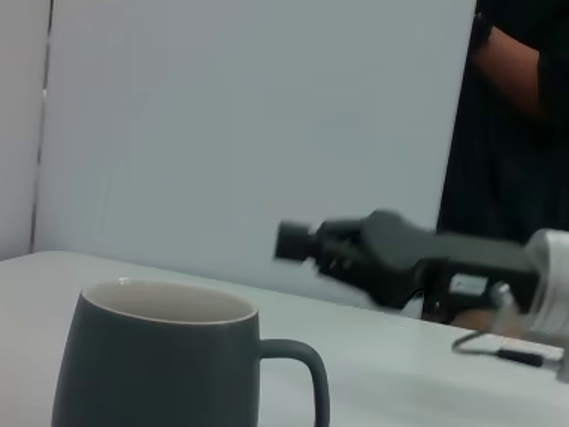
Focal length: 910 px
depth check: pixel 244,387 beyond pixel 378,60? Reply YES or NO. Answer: NO
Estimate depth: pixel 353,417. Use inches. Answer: The depth is 21.2 in.
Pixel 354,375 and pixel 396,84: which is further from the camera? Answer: That would be pixel 396,84.
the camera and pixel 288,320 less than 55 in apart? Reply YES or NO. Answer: YES
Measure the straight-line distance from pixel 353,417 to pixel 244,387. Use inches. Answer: It comes to 6.2 in.
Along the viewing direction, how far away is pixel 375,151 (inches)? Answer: About 31.6 in.
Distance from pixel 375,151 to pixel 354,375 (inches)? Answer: It's about 9.7 in.
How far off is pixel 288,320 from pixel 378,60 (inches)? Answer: Just about 9.3 in.
